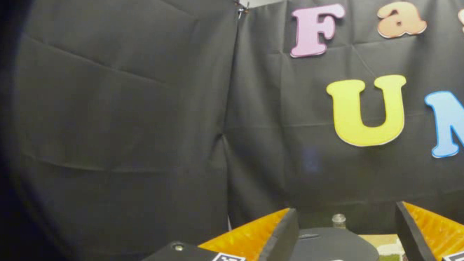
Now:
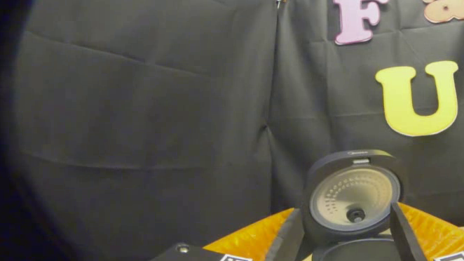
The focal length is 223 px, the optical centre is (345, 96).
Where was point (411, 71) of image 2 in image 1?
[361, 85]
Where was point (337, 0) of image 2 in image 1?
[295, 13]
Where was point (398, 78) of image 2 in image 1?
[348, 91]
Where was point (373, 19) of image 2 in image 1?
[328, 33]
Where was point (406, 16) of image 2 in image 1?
[360, 31]
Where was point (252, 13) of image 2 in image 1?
[214, 23]
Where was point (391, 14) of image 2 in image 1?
[345, 28]
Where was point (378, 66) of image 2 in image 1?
[329, 79]
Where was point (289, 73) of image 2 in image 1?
[245, 83]
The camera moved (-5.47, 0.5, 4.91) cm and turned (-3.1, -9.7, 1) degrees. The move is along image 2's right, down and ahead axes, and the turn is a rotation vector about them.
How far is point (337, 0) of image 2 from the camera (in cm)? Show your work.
Match in image 1: (295, 13)
Lens distortion: too large to triangulate
Depth by eye ≈ 128.8 cm
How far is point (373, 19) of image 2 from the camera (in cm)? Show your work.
Match in image 1: (328, 33)
Lens distortion: too large to triangulate
Depth by eye ≈ 116.1 cm
